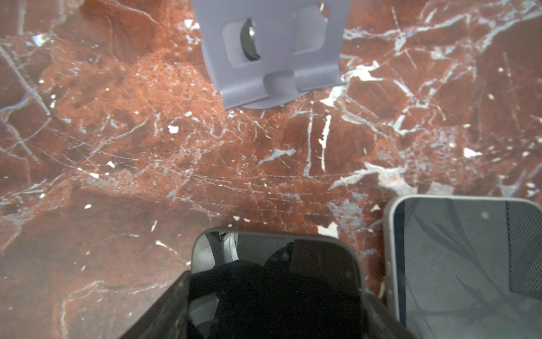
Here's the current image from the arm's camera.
Query: Would the pale-edged phone need to move right or left in this photo to end up aligned with the gripper?
Result: left
Query: Taking the grey-purple stand seen at (x=273, y=52) as the fixed target, in which direction, right or left, must the pale-edged phone travel within the frame?
Result: left
Query: Picture-wise, does getting the grey-purple stand seen at (x=273, y=52) to the pale-edged phone require moving it down or up?
Result: down
